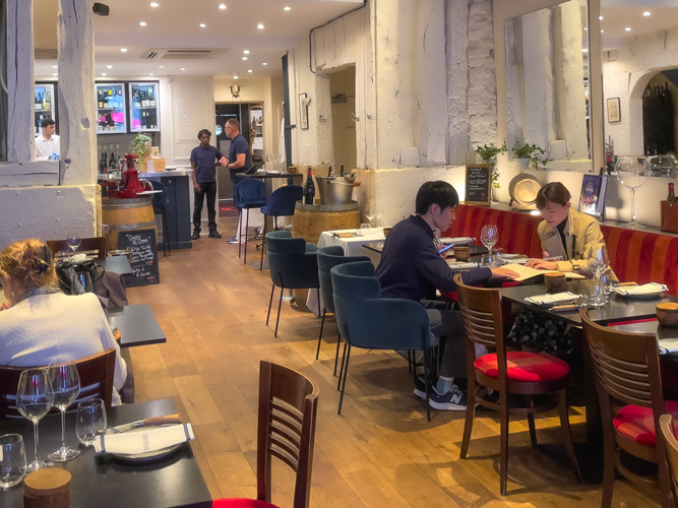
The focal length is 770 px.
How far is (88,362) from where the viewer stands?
2.43 m

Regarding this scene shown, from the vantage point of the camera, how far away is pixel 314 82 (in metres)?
10.2

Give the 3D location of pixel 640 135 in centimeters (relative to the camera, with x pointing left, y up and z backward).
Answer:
(-221, 87, -571)

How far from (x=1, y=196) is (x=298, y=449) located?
14.5 feet

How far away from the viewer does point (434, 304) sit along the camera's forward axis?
4585 mm

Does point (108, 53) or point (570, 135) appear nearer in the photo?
point (570, 135)

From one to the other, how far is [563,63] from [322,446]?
4196mm

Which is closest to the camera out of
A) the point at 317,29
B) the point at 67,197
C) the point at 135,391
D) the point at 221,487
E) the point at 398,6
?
the point at 221,487

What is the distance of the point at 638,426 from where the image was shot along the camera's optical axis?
2.84 metres

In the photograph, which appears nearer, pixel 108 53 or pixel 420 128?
pixel 420 128

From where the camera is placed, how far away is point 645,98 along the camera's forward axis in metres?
5.59

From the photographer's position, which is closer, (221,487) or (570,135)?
(221,487)

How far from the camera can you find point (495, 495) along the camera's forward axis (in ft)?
11.2

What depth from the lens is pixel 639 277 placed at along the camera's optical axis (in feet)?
17.0

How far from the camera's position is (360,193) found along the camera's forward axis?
802 centimetres

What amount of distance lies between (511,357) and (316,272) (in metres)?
2.54

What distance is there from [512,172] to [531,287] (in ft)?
12.2

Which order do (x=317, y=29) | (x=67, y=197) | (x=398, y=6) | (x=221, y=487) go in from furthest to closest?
(x=317, y=29) → (x=398, y=6) → (x=67, y=197) → (x=221, y=487)

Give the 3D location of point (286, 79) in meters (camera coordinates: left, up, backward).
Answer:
(0.80, 2.62, -11.53)

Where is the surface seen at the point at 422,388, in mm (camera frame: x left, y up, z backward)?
(-511, -827, -4732)

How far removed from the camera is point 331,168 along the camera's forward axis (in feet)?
33.9

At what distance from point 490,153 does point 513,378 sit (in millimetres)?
4315

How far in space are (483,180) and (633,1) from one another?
2.29m
